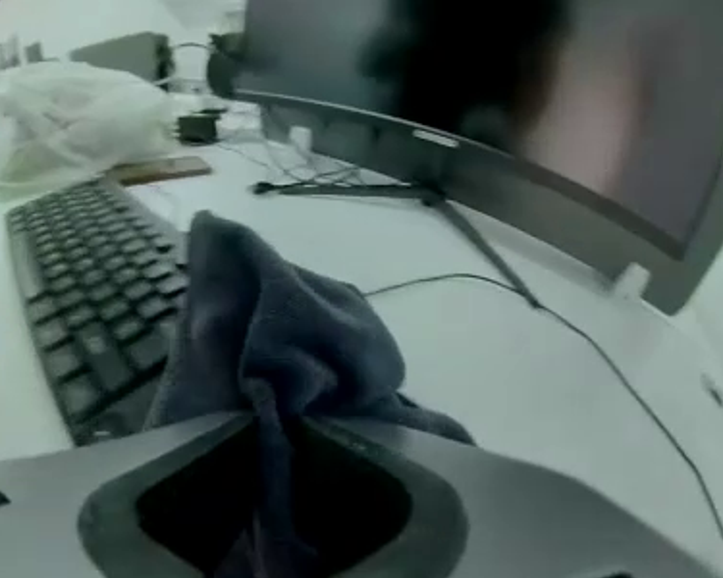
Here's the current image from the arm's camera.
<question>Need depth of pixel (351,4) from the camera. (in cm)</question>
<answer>25.7</answer>
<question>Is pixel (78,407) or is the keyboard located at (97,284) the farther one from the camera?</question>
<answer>keyboard located at (97,284)</answer>
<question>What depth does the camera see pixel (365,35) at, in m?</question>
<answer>0.273</answer>
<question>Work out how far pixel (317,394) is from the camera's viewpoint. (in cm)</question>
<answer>10.6</answer>
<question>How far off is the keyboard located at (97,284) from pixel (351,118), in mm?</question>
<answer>332</answer>
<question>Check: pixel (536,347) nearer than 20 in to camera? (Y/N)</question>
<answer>Y.</answer>
